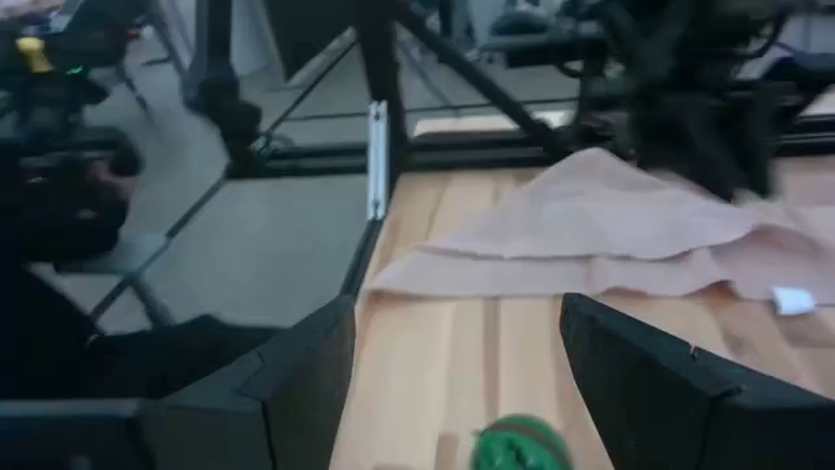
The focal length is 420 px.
TCP to the ball near (518, 448), side/vertical/depth components (m)? No need to be exact. -> Right 0.05 metres, down 0.14 metres, forward 0.08 metres.
